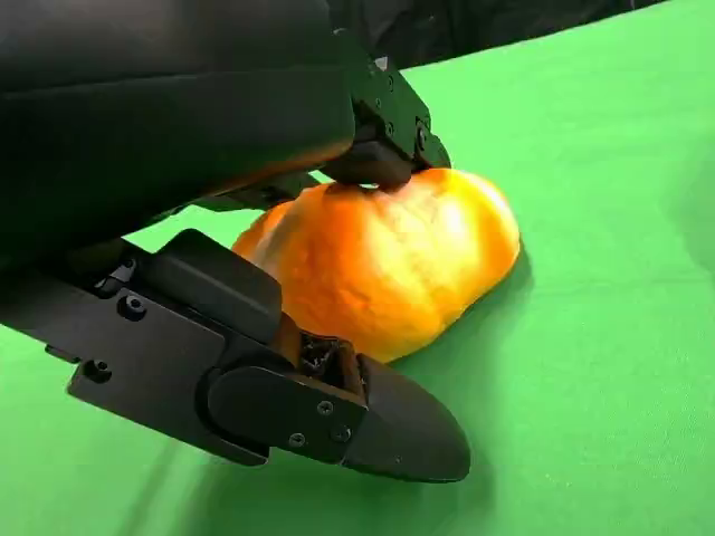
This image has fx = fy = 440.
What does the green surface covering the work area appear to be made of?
Fabric

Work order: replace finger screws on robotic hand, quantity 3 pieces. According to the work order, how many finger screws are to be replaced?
The work order specifies that 3 finger screws are to be replaced.

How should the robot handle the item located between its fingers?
It should grasp the item gently and evenly to avoid crushing or denting it.

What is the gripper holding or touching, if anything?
A rounded, orange, bread-like object

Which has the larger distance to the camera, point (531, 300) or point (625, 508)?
point (531, 300)

